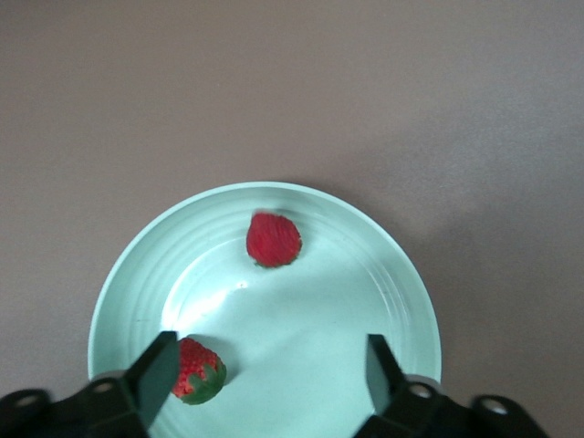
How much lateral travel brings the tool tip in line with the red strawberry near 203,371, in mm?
Left: 40 mm
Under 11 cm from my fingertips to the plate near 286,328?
Yes
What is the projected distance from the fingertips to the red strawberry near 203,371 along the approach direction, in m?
About 0.028 m
